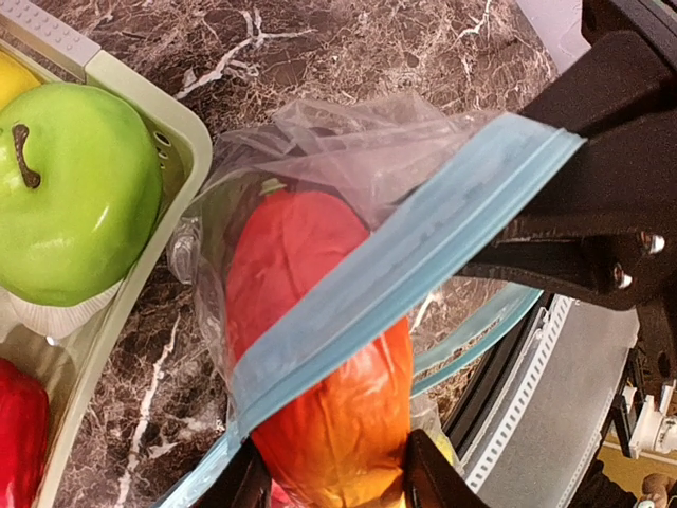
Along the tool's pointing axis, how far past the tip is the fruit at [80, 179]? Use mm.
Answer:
23 millimetres.
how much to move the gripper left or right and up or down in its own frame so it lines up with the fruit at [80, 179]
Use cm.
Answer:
7.3 centimetres to the left / 7.2 centimetres up.
